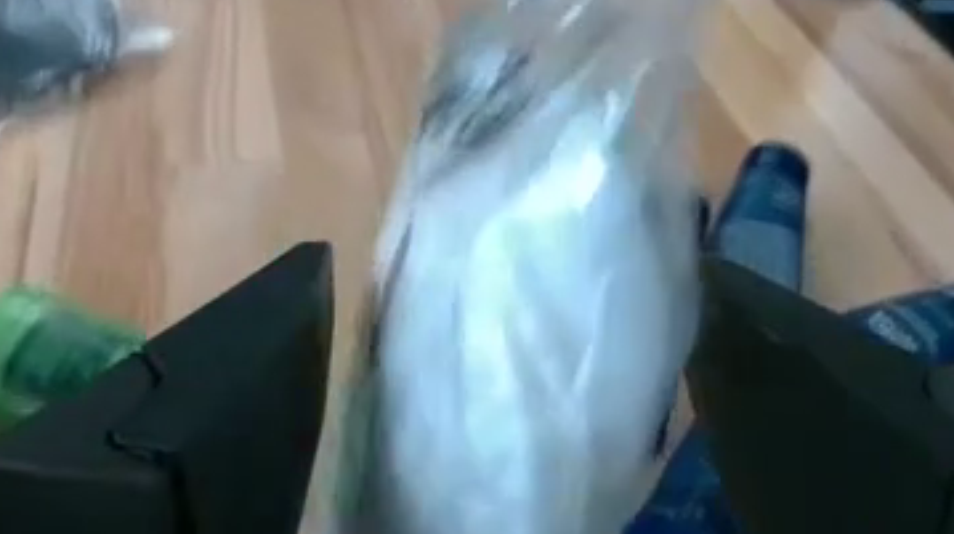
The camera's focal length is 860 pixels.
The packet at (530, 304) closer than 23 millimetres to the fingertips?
no

